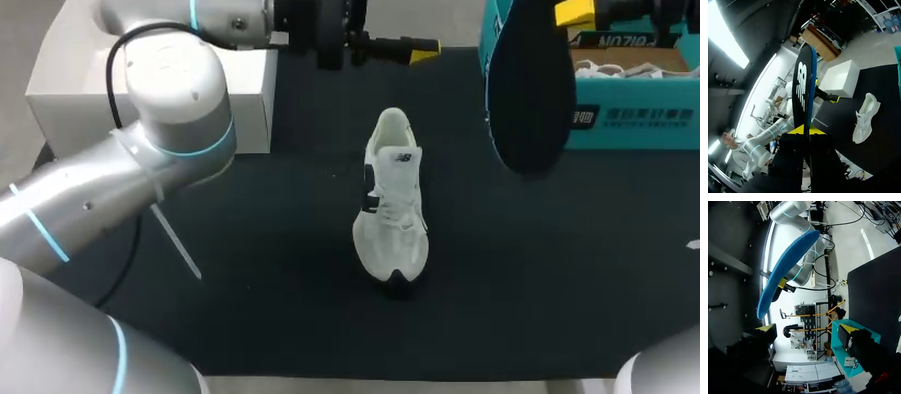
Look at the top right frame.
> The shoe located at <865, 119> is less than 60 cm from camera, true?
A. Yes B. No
A
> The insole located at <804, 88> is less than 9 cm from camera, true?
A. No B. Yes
A
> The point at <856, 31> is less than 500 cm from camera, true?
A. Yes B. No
A
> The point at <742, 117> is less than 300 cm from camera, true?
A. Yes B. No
B
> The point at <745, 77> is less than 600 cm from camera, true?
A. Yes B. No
A
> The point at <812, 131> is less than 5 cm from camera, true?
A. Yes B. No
B
